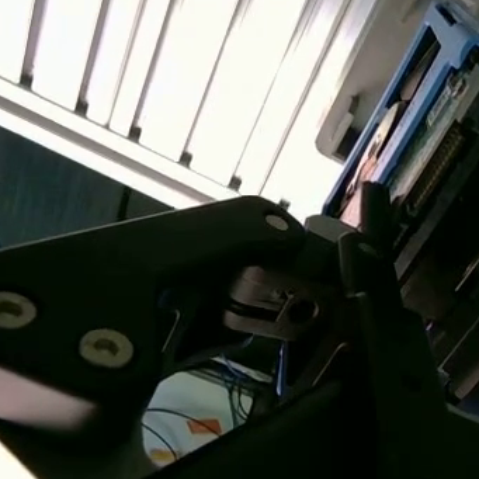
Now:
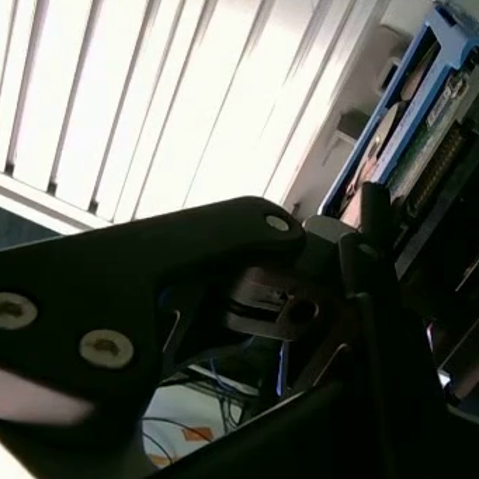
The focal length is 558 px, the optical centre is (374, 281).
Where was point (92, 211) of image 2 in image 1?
[81, 112]
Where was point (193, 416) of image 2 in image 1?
[199, 407]
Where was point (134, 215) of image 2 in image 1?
[136, 120]
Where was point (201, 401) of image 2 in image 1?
[208, 390]
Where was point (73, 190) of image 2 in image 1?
[56, 83]
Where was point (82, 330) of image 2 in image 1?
on the gripper
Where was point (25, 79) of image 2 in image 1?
out of view
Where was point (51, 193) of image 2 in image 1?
[26, 88]
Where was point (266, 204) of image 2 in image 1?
on the gripper
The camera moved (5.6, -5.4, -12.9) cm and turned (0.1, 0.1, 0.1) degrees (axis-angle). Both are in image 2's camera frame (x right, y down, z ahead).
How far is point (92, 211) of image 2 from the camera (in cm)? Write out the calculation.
Same point in image 1: (81, 112)
Lens distortion: small
Without the rotation = (81, 112) rotated by (-0.1, -0.1, -0.1) degrees = (80, 113)
Parallax in y = 113 - 211 = -98 px
Pixels from centre = 113 - 281 = -168 px
Depth = (focal length × move down - pixels from centre × move ahead) / parallax = (558 × (-5.4) - (-168) × (-12.9)) / (-98) = (-3013.2 - 2167.2) / (-98) = -5180.4 / (-98) = 52.9 cm
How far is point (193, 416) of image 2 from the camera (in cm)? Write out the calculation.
Same point in image 1: (199, 407)
Lens distortion: small
Without the rotation = (199, 407) rotated by (-0.1, -0.1, -0.1) degrees = (198, 408)
Parallax in y = 408 - 416 = -8 px, too small to triangulate
Depth ≈ 160.8 cm
